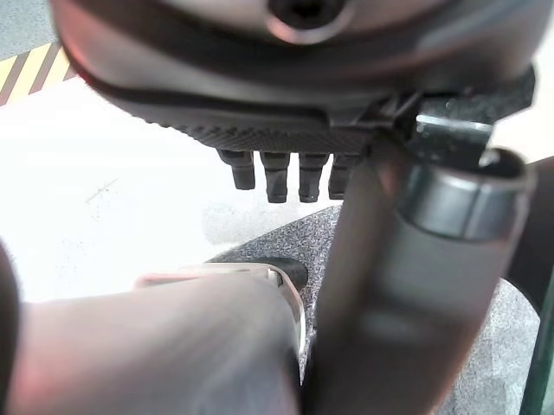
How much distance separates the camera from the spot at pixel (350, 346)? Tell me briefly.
Looks like 79 millimeters.
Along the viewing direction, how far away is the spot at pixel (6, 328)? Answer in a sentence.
The camera is 67 millimeters from the spot at pixel (6, 328).
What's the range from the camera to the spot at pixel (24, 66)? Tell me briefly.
Somewhere near 462 millimeters.
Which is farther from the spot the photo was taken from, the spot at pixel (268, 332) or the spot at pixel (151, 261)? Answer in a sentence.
It would be the spot at pixel (151, 261).
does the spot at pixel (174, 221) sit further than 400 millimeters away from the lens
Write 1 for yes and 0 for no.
1
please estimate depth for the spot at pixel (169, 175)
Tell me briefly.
Depth: 499 millimeters.
